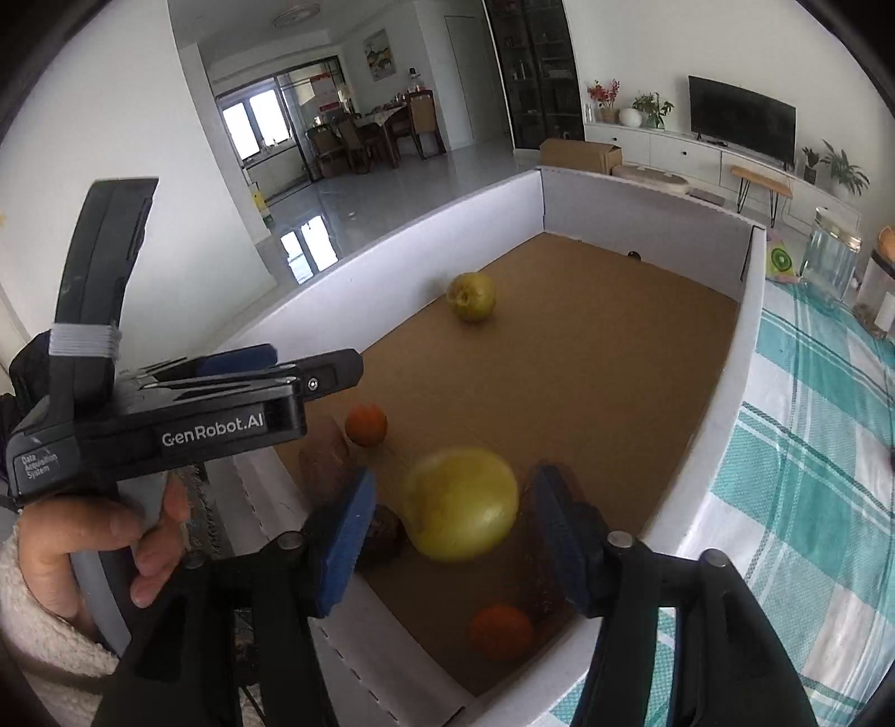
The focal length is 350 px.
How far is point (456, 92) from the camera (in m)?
3.054
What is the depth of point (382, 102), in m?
3.453
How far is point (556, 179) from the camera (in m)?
0.376
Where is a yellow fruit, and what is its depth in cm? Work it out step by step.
Pixel: (470, 293)
Edge pixels: (446, 297), (495, 297)
Apparent size = 495 - 446 = 49 px
Actual size: about 4.6 cm
Distance = focal length * actual size / apparent size = 350 * 4.6 / 49 = 32.9 cm
